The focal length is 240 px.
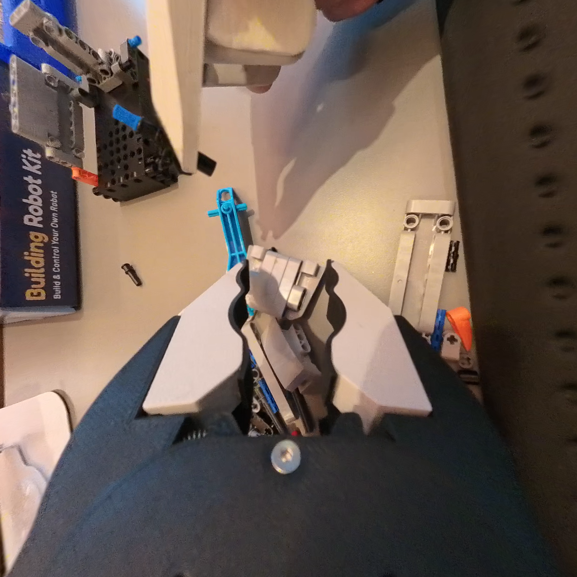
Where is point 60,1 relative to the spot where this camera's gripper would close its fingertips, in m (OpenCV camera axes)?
(-0.249, -0.298, 0.113)

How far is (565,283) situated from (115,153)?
0.297 meters

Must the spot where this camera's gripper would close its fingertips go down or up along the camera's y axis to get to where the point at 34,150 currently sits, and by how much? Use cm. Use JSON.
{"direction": "up", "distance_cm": 11.5}

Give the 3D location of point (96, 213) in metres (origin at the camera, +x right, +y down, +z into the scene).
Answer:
(-0.195, -0.076, 0.247)

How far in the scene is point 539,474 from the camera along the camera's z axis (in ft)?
0.342

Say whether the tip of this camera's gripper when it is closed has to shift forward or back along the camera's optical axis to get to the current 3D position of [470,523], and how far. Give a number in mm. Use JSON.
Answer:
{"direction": "back", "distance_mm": 111}

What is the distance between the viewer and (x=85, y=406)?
0.809 ft

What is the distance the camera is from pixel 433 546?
1.52 inches

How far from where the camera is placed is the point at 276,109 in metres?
0.174

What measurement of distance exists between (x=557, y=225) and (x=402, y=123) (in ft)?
0.308

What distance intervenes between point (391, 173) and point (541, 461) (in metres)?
0.155

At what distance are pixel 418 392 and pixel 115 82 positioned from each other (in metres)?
0.293

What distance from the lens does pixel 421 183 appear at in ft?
0.454

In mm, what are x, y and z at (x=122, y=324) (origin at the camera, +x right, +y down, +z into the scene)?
(-157, 34, 229)

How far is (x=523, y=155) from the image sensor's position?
10.7cm

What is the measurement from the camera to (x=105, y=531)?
4.0 cm

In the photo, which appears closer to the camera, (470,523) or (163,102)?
(470,523)

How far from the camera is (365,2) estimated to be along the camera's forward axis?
11.6 centimetres

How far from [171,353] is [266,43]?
0.116 m

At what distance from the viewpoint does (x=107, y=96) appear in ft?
0.676

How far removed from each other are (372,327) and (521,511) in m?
0.052

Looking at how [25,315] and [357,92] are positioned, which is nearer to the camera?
[357,92]

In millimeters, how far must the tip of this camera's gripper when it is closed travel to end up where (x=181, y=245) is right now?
106

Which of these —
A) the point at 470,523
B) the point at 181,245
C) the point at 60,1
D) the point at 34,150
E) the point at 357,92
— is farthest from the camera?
the point at 60,1

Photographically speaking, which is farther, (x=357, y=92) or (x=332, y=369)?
(x=357, y=92)

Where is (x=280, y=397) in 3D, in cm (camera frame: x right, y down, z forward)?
(-0.5, 7.2, 16.0)

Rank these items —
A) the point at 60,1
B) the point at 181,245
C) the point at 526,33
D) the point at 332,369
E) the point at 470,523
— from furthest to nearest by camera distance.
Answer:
the point at 60,1 → the point at 181,245 → the point at 526,33 → the point at 332,369 → the point at 470,523
